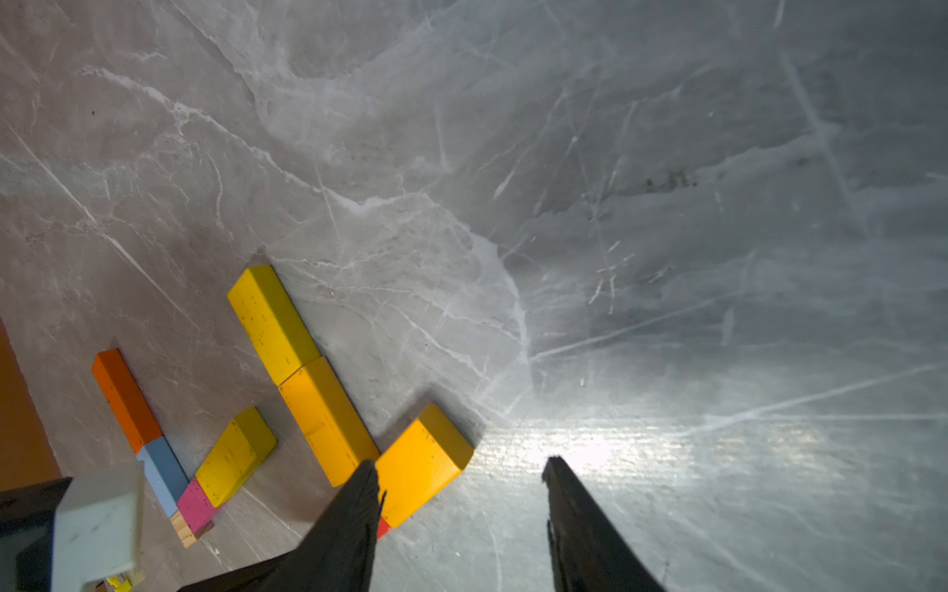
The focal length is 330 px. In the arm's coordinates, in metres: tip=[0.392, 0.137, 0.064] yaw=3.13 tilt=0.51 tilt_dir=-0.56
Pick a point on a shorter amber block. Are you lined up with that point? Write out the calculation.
Shorter amber block: at (421, 462)
Where the gripper would land: (519, 394)
Gap right in the picture ≈ -0.041 m
Gap up in the picture ≈ -0.034 m
Picture right, in the arm's axes = (cos(yaw), sin(yaw)) = (cos(3.13), sin(3.13)) = (-1.000, 0.012)
Picture up, in the arm's axes = (-sin(yaw), cos(yaw)) = (-0.012, -1.000)
Move = gap right × picture right + gap up × picture up = -0.041 × (-1.000, 0.012) + (-0.034) × (-0.012, -1.000) = (0.041, 0.034) m
Target = tip + move = (0.392, 0.137) + (0.041, 0.034) = (0.433, 0.171) m
Length of the move = √(0.041² + 0.034²) = 0.053 m
Lined up (within 0.02 m)? 0.053 ≥ 0.02, so no
